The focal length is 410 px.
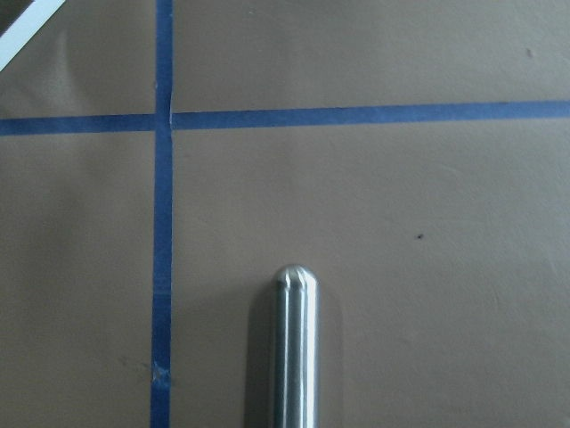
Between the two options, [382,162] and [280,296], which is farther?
[382,162]

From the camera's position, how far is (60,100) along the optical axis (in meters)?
0.231

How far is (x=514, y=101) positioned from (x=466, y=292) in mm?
108

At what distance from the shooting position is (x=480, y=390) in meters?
0.206

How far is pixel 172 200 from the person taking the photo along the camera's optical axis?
0.222 meters

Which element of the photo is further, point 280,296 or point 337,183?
point 337,183

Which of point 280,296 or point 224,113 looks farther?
point 224,113

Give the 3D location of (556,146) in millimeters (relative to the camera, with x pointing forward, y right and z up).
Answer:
(222, 146, 37)

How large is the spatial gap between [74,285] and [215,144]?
10.5cm

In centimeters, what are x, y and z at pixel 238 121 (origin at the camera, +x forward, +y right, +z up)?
(22.7, -2.6, 5.2)

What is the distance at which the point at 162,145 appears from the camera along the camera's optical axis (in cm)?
22.6

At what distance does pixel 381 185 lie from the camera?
0.221m

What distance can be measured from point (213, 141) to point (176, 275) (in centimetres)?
7.5

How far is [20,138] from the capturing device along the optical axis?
228mm

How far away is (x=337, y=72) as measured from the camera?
230 millimetres

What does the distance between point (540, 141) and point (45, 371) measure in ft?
0.938

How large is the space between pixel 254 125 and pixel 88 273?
0.386 ft

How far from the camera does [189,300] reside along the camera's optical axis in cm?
21.5

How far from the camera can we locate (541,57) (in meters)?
0.229

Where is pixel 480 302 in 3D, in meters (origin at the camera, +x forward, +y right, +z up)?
(0.212, 0.100, -0.044)

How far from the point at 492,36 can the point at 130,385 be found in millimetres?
270
